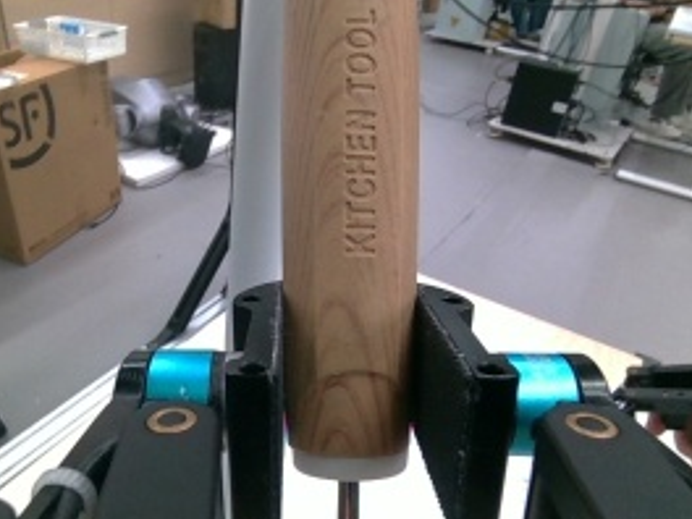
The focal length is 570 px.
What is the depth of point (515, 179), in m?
2.720
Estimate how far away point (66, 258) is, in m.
1.873
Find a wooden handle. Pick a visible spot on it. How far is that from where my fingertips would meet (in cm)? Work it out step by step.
Where the fingertips would meet: pixel (342, 344), depth ≈ 11.4 cm
Wooden handle: pixel (349, 100), depth ≈ 9.4 cm
Forward = object depth − fingertip depth = 9.4 − 11.4 = -2.0 cm
Right of the fingertips ≈ 0.0 cm
Down from the fingertips ≈ -4.2 cm
Distance = √(forward² + right² + down²) = √((-2.0)² + 0.0² + (-4.2)²) = 4.7 cm
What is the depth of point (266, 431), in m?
0.079
